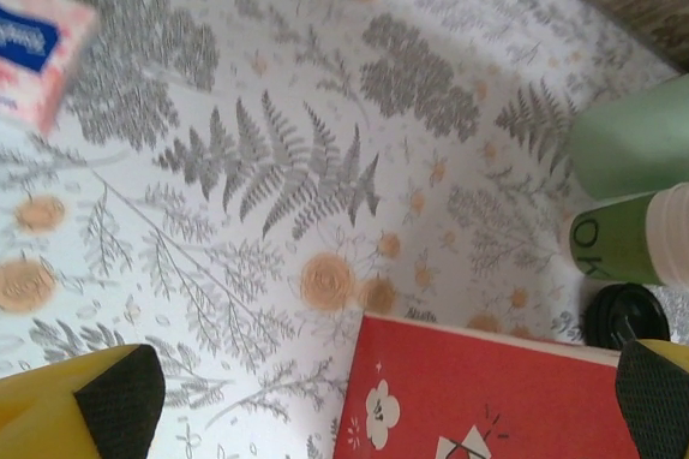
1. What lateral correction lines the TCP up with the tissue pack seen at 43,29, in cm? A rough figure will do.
Left 18 centimetres
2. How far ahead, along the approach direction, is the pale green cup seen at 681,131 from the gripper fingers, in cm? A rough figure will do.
30 centimetres
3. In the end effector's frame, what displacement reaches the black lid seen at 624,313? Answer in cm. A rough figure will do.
Right 24 centimetres, down 23 centimetres, forward 29 centimetres
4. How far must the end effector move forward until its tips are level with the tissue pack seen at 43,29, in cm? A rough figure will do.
19 centimetres
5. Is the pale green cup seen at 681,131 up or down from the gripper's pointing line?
Down
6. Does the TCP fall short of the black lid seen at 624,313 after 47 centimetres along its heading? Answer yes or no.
No
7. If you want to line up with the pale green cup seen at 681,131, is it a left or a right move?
Right
